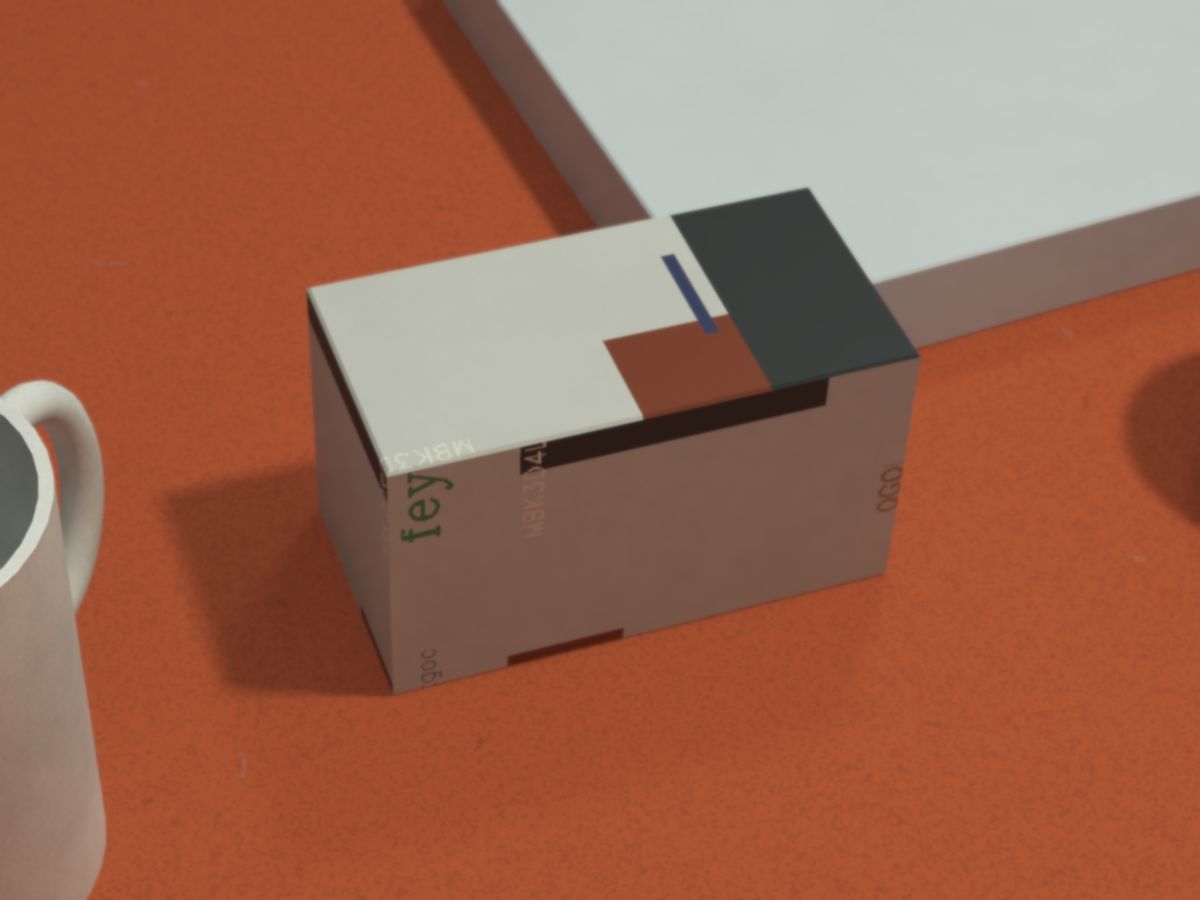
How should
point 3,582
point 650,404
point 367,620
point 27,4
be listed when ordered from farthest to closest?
point 27,4, point 367,620, point 650,404, point 3,582

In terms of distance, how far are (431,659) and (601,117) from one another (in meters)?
0.198

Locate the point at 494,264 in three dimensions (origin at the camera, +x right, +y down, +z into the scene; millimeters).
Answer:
(-26, -45, 648)

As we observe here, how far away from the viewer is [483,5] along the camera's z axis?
2.697ft

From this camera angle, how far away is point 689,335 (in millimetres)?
632

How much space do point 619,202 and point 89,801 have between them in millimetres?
254

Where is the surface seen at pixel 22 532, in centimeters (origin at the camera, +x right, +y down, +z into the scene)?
(-12.5, 1.8, 57.5)

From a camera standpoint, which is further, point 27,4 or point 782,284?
point 27,4

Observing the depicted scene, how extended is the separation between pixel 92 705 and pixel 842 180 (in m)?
0.260

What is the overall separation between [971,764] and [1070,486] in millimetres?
103

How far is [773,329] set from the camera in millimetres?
634

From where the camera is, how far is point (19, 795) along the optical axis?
555 millimetres

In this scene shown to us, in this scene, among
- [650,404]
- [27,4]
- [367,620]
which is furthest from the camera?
[27,4]

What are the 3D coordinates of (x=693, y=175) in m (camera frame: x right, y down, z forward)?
(0.026, -0.078, 0.749)

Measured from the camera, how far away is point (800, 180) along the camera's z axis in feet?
2.459

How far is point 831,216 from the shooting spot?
738mm

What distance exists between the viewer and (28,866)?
1.872 ft

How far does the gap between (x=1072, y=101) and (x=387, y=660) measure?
28.2 cm

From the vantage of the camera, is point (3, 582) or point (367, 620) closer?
point (3, 582)

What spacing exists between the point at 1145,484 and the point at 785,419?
0.132m

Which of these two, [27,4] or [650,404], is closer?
[650,404]

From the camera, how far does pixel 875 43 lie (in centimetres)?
79.9

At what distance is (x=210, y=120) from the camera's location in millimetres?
810
